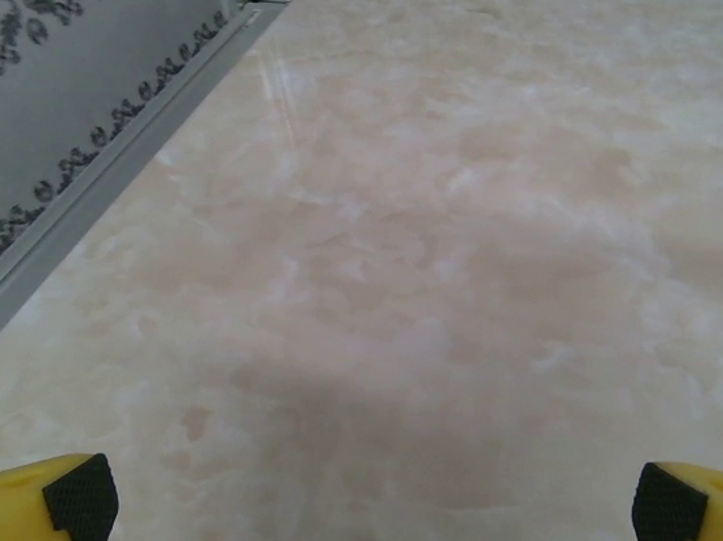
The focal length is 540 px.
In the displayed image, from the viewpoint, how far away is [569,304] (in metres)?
0.215

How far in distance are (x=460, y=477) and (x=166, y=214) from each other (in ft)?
0.632

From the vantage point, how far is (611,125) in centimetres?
28.4

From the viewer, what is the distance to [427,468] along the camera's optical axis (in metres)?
0.179

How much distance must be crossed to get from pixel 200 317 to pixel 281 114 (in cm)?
14.7

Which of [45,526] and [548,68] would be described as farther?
[548,68]

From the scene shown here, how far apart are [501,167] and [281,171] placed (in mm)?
115

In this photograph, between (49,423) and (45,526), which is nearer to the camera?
(45,526)

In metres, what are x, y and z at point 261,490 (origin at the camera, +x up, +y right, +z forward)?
(-0.075, -0.034, 0.180)

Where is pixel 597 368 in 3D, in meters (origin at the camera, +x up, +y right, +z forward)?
(-0.036, 0.088, 0.196)

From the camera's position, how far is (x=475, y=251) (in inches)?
9.37

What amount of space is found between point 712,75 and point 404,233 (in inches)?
8.28

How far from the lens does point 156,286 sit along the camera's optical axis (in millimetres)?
245

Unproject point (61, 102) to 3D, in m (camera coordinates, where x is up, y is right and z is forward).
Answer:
(0.111, -0.198, 0.357)

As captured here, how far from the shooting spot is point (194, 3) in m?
0.459

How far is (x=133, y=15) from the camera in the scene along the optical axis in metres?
0.401

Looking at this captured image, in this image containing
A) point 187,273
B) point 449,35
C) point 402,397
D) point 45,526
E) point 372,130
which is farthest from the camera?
point 449,35

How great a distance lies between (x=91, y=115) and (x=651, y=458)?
1.291 feet

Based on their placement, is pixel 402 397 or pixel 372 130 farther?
pixel 372 130

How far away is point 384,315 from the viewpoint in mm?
221

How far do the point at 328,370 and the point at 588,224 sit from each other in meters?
0.135

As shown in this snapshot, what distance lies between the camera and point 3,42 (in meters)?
0.315

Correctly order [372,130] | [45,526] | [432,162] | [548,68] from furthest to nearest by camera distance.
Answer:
[548,68]
[372,130]
[432,162]
[45,526]
